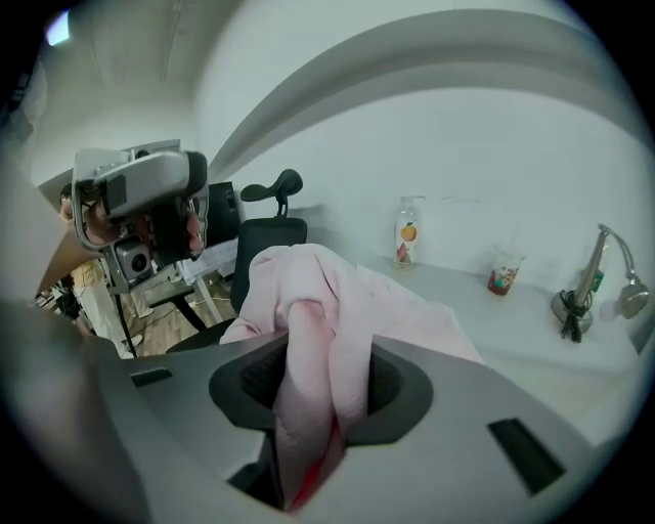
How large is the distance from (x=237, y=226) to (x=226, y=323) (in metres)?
0.881

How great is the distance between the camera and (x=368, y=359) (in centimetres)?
7.7

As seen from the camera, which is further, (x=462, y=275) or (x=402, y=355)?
(x=462, y=275)

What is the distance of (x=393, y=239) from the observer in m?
0.560

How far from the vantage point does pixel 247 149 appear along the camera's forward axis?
959 mm

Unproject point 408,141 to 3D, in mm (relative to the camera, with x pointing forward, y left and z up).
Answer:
(393, -270, 371)

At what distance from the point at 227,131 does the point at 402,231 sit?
4.016 feet

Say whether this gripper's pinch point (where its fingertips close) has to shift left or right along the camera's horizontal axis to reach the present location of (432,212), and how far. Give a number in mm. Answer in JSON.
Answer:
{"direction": "right", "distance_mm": 358}

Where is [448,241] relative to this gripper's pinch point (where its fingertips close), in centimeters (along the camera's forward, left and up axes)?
(32.3, -41.6, 10.7)

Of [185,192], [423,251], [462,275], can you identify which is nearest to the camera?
[185,192]

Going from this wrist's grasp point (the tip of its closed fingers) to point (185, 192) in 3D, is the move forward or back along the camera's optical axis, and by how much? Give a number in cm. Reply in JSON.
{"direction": "back", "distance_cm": 2.6}

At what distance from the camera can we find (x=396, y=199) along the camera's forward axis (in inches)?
19.58

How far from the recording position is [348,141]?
51.8 centimetres

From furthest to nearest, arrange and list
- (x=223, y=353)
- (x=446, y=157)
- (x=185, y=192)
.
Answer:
1. (x=446, y=157)
2. (x=185, y=192)
3. (x=223, y=353)

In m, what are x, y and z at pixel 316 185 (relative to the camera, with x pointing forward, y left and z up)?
(0.698, 0.038, 0.341)

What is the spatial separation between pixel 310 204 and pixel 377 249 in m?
0.403

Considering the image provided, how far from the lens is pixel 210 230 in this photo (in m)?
1.115

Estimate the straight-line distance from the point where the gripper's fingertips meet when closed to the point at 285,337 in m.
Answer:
0.025

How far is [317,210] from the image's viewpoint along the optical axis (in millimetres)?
751

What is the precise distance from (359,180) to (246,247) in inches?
25.28

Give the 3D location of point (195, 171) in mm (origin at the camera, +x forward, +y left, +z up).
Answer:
(77, 85, 57)

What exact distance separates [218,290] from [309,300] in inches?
98.91

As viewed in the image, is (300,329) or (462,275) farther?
(462,275)

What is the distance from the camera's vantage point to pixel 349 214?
0.646 metres

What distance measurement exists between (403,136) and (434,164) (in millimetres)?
134

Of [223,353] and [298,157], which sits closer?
[223,353]

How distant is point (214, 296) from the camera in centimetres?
188.3
